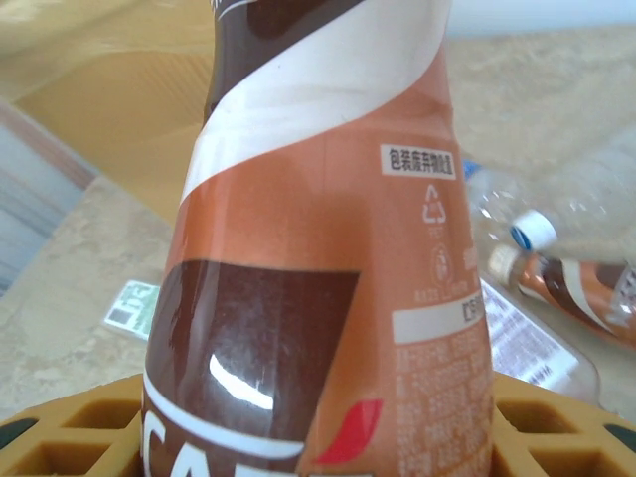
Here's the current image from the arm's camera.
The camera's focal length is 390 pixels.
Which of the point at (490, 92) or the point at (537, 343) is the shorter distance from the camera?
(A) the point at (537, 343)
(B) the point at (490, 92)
A
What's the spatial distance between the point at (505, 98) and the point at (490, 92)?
0.9 inches
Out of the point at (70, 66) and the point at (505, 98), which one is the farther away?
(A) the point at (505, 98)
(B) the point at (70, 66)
A
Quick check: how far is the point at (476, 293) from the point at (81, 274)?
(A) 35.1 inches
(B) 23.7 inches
B
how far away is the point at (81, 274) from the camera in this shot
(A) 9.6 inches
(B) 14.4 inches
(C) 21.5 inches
C
